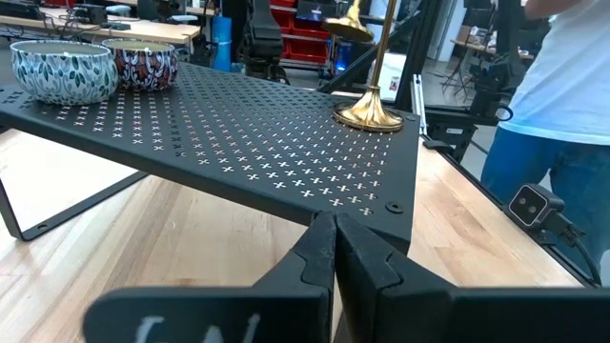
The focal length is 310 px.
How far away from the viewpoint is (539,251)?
37.5 cm

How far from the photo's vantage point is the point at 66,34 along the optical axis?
66.60 inches

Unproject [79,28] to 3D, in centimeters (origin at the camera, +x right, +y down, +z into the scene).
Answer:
(-128.7, -82.6, 172.2)

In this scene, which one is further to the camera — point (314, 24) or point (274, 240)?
point (314, 24)

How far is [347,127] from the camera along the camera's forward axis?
26.0 cm

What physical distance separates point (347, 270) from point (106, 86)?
0.240 m

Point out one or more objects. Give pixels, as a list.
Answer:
- person [562, 105]

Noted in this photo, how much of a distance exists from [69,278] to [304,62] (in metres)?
4.418

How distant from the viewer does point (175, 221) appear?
0.336 meters

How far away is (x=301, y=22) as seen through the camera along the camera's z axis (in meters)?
4.247

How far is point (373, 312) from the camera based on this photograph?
0.065m

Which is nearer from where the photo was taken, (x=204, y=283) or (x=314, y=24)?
(x=204, y=283)

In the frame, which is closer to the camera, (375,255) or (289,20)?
(375,255)

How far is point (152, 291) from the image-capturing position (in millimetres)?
35

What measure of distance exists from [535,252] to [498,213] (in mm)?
77

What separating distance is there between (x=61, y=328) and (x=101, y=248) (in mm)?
82

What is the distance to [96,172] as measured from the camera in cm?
39.4

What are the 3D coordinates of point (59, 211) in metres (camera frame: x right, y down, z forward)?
(-0.262, 0.040, 0.322)
